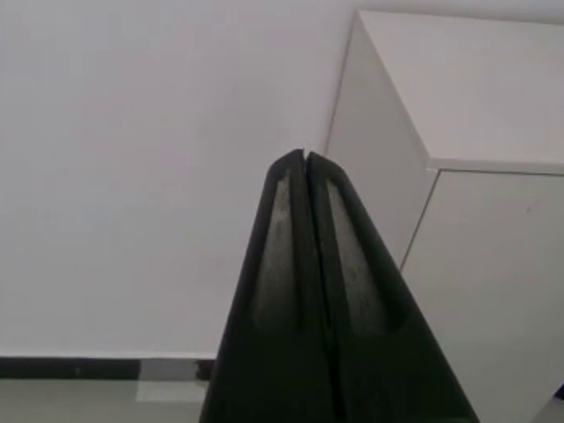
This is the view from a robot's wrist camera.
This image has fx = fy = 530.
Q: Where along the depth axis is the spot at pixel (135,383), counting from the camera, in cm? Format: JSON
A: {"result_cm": 104.6}
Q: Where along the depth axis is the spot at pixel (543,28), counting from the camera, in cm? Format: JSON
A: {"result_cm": 57.9}
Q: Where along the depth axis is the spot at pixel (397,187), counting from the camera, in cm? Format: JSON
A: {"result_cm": 42.1}
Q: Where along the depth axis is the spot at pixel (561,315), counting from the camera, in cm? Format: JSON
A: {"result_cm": 49.5}
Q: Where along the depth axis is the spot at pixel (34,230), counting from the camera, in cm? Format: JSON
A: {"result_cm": 76.2}
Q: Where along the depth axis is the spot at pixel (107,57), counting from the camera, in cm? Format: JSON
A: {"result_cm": 58.8}
